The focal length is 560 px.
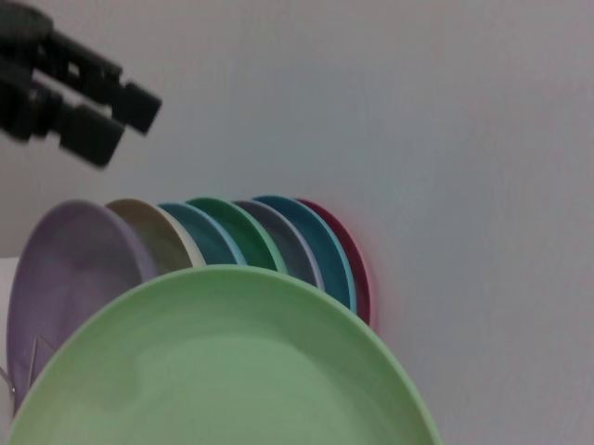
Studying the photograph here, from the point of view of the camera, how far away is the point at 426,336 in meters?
0.471

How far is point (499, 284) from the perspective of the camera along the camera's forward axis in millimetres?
433

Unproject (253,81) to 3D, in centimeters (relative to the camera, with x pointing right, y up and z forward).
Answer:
(-5.0, 14.4, 56.8)

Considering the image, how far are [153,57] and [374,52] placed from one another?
0.286 metres

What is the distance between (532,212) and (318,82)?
8.81 inches

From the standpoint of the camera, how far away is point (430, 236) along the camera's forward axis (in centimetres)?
46.5

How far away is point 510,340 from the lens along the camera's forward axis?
42.9 cm

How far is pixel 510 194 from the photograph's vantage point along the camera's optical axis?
0.425 m

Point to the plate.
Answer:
[213, 371]

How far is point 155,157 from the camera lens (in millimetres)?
655

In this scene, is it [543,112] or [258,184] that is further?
[258,184]

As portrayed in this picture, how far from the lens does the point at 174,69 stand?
0.631 m

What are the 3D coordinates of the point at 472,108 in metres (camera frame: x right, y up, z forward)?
(0.132, 0.090, 0.440)

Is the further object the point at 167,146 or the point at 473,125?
the point at 167,146

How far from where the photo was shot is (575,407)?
40.3 centimetres

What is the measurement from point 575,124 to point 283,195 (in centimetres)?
26.4

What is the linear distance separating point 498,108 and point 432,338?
0.630 ft

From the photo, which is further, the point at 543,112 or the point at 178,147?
the point at 178,147
